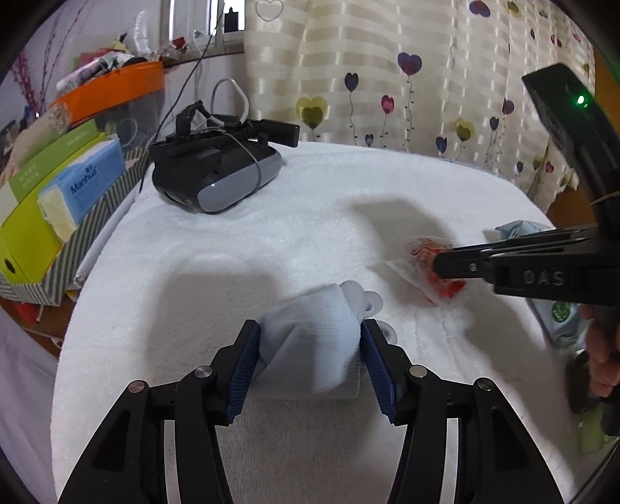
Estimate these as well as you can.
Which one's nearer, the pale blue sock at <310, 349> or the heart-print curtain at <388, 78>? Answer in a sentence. In this photo, of the pale blue sock at <310, 349> and the heart-print curtain at <388, 78>, the one closer to the camera is the pale blue sock.
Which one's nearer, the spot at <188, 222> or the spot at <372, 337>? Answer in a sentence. In this photo, of the spot at <188, 222> and the spot at <372, 337>, the one closer to the camera is the spot at <372, 337>.
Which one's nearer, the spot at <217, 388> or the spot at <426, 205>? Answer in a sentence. In this photo, of the spot at <217, 388> and the spot at <426, 205>, the one closer to the camera is the spot at <217, 388>.
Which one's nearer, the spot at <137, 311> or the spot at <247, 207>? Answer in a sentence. In this photo, of the spot at <137, 311> and the spot at <247, 207>, the one closer to the camera is the spot at <137, 311>.
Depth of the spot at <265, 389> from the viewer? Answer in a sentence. The spot at <265, 389> sits 9.8 centimetres from the camera.
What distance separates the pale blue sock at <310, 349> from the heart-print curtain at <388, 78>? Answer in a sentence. The segment joining the pale blue sock at <310, 349> and the heart-print curtain at <388, 78> has a length of 60.3 centimetres.
